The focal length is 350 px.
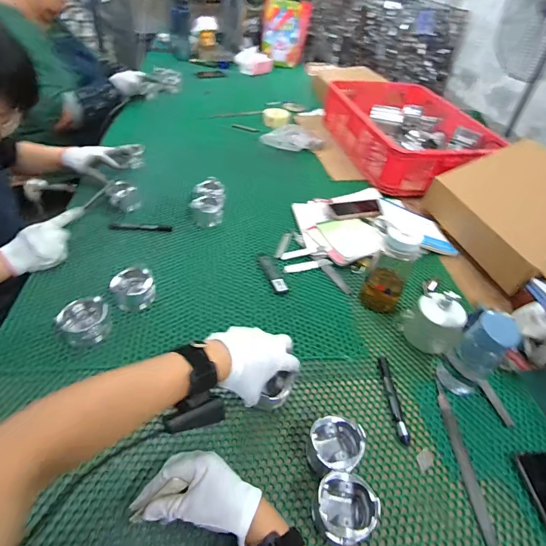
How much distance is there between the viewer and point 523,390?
0.604 m

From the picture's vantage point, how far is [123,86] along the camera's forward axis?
128.0 centimetres

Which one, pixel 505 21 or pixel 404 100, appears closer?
pixel 404 100

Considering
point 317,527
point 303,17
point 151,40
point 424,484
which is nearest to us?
point 317,527

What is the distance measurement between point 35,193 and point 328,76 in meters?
1.533

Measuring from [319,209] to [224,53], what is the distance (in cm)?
159.1

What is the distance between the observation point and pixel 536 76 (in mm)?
1788

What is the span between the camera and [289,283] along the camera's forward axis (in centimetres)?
72.6

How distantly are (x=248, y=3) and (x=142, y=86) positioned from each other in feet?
3.065

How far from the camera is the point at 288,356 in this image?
18.88 inches

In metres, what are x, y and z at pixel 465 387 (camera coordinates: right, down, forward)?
(0.329, 0.195, 0.592)

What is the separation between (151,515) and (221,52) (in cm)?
221.9

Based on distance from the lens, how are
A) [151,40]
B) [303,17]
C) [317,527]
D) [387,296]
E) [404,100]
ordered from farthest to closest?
[151,40] → [303,17] → [404,100] → [387,296] → [317,527]

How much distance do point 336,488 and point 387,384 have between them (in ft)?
0.654

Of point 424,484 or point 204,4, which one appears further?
point 204,4

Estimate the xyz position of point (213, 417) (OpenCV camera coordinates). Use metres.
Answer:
(-0.072, 0.173, 0.414)

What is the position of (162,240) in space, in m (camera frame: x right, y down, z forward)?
(-0.255, -0.075, 0.796)

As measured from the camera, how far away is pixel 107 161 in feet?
2.776

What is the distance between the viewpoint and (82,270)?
69.7cm

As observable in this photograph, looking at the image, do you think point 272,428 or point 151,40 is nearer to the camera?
point 272,428

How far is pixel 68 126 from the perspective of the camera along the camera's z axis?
46.23 inches

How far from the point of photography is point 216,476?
1.315 ft

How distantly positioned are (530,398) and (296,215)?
604 millimetres
